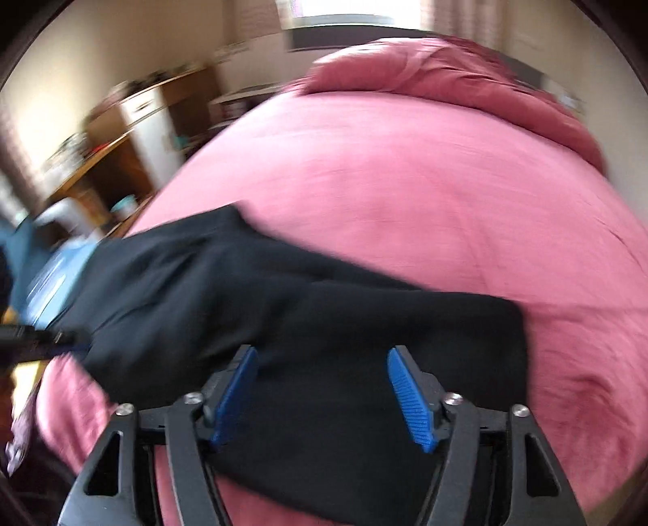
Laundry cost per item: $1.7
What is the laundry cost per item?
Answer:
The laundry cost is $1.7 per item.
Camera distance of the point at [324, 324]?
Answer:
about 18.3 centimetres
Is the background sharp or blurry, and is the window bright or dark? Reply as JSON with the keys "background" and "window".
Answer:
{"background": "blurry", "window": "bright"}
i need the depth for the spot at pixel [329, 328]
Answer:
about 18.1 centimetres
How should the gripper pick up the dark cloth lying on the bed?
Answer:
Pinch an edge and lift gently.
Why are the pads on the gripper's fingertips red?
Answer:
They aren't red; they're blue.
